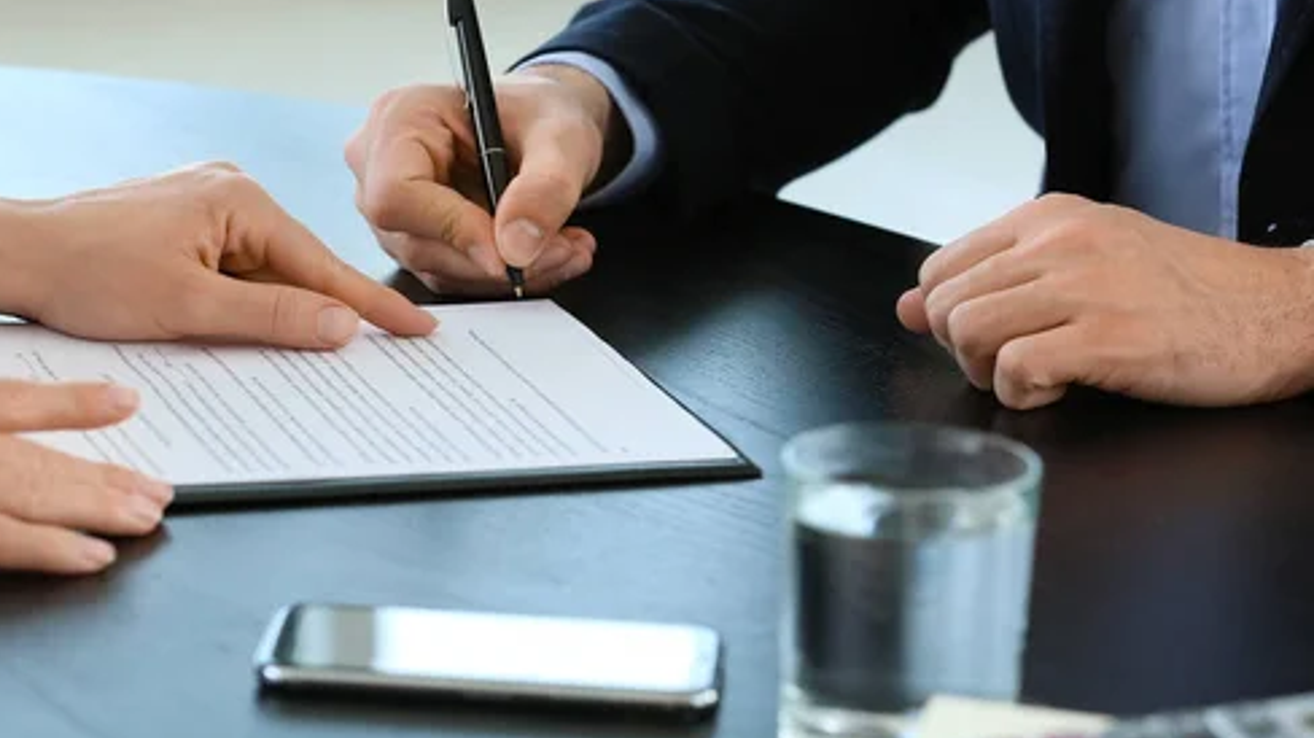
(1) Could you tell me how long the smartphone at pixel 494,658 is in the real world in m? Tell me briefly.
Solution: About 0.13 metres.
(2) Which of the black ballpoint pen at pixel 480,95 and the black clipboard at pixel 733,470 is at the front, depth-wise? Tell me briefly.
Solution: the black clipboard
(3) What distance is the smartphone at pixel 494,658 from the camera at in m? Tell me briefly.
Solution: 1.06 metres from the camera.
